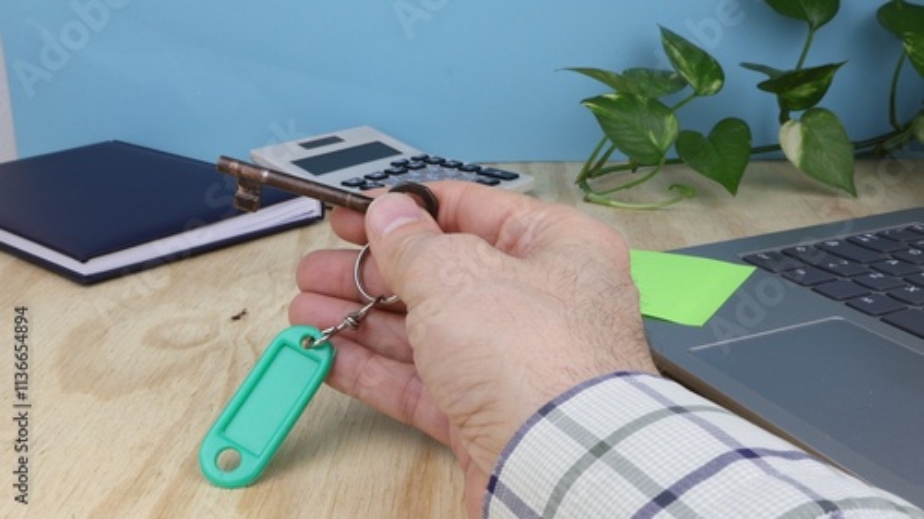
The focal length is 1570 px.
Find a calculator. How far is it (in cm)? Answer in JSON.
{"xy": [376, 163], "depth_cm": 85.5}
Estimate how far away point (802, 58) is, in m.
0.908
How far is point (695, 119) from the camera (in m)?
0.942
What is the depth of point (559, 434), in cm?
49.1
